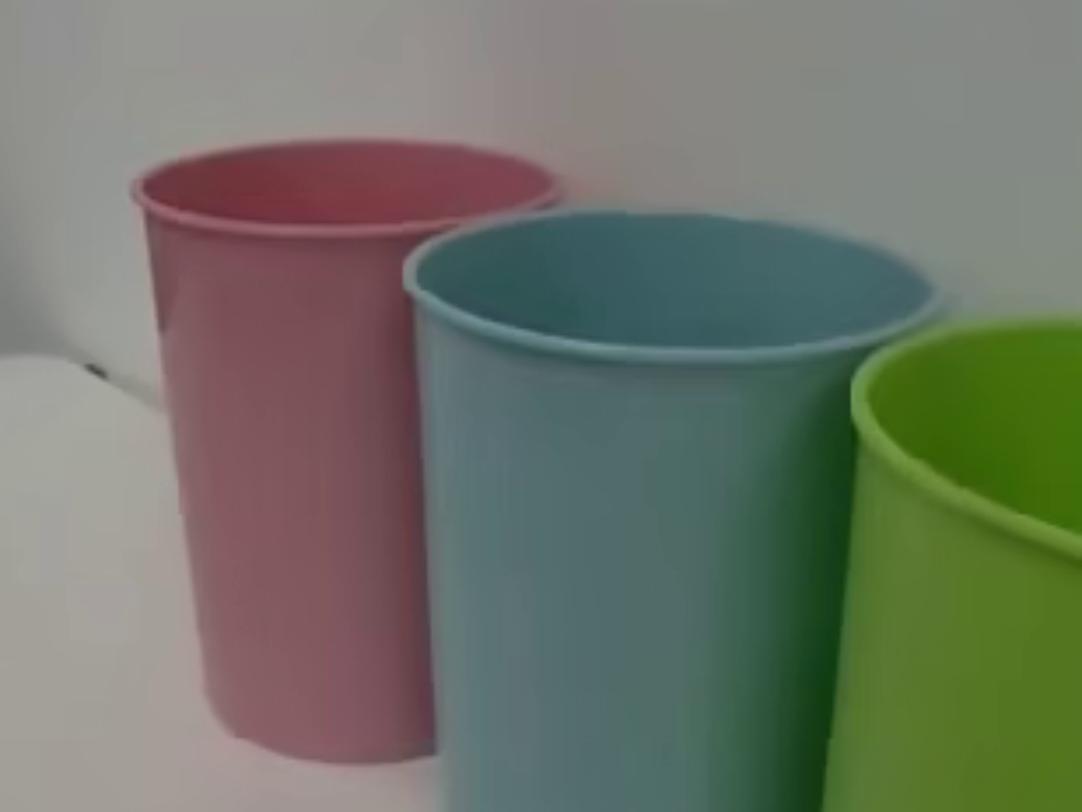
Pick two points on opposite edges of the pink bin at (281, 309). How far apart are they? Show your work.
Physical size ≈ 25.7 cm
Edge pixels: (225, 722), (357, 141)
Size in pixels = sqrt((357 - 225)^2 + (722 - 141)^2) = 596 px
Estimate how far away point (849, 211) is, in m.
0.493
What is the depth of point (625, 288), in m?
0.502
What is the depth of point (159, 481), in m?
0.809
